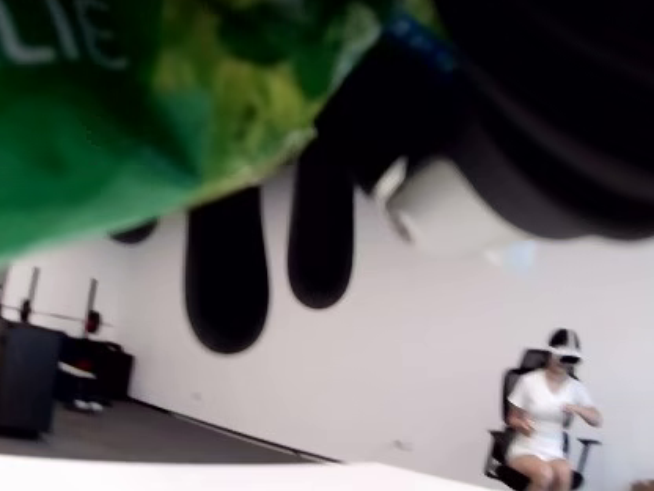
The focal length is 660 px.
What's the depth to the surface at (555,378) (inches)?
It's about 123.2 in away.
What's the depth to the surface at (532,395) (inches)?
It's about 122.7 in away.
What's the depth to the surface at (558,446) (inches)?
It's about 121.3 in away.
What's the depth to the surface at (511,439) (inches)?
It's about 123.2 in away.
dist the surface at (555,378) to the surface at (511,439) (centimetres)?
The distance is about 38.2 cm.
